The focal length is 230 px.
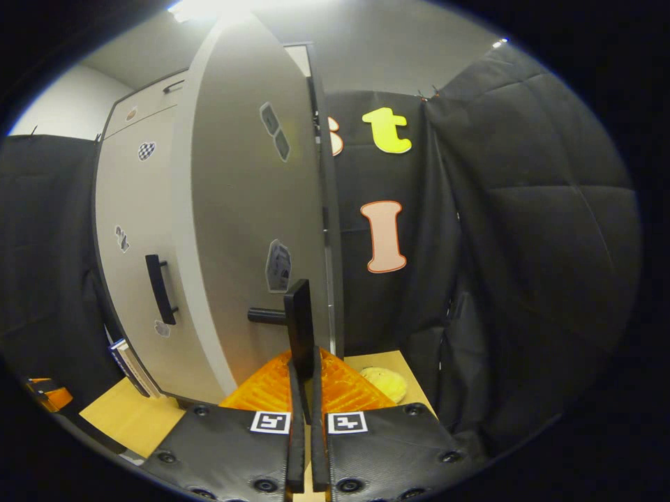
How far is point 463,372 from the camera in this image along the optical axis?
0.732m

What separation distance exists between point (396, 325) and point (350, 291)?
12.77 inches

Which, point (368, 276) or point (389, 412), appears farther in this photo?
point (368, 276)

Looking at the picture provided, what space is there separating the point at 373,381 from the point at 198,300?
0.666m

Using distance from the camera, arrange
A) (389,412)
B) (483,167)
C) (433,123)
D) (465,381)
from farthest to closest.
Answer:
(433,123), (465,381), (483,167), (389,412)

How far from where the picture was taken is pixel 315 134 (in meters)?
0.289

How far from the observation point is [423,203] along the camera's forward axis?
0.903 meters

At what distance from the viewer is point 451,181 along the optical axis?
829 mm

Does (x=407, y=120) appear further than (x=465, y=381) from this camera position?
Yes

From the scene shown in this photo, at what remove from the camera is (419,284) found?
0.936 meters

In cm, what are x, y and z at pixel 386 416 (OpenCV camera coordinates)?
(2.2, 7.0, 6.0)

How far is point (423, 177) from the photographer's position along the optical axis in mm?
892

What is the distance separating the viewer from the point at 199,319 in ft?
0.368

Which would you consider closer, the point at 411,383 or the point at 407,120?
the point at 411,383

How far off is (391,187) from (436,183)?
22.5 cm

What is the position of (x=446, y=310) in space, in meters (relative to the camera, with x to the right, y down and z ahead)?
(0.520, 0.302, 0.902)

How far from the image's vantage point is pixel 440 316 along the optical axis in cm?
90.7

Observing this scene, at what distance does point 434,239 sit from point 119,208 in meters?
1.053

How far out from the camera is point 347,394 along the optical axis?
85 mm

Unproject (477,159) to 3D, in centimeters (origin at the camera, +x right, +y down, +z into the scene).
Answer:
(52.3, -37.1, 61.9)

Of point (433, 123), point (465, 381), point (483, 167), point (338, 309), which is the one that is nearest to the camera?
point (338, 309)

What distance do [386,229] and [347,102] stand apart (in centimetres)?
68.5

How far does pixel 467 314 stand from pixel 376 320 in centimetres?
41.9
